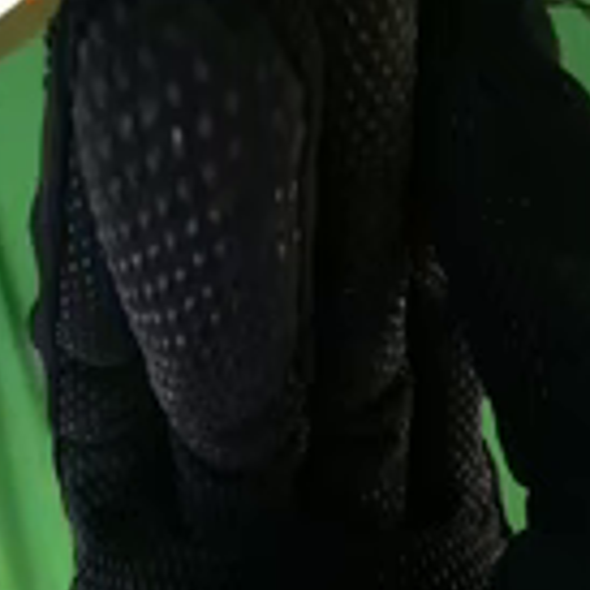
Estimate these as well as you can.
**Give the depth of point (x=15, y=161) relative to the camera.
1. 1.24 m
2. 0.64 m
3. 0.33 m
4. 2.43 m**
1

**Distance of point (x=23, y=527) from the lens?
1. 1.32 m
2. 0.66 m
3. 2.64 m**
1

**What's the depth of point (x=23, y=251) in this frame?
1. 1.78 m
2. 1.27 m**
2

